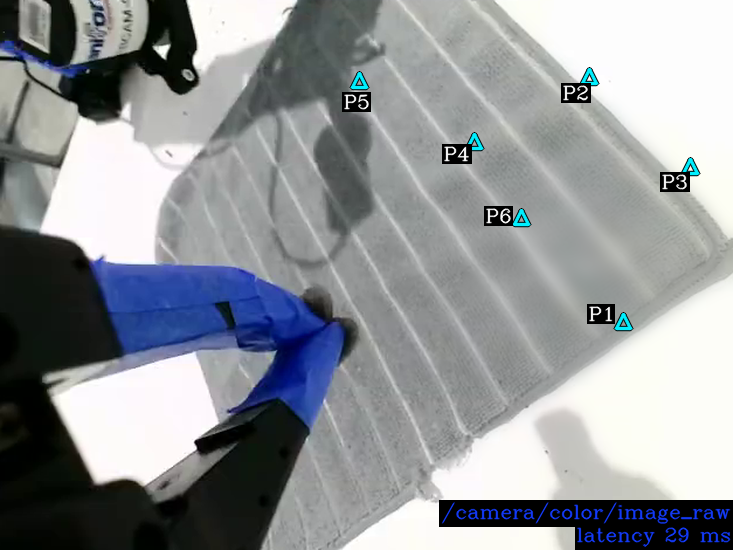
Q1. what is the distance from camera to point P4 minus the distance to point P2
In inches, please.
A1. 1.4in

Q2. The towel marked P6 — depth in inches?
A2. 9.0in

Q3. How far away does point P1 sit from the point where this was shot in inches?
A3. 7.9in

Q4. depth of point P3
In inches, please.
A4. 7.4in

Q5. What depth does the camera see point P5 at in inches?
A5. 12.0in

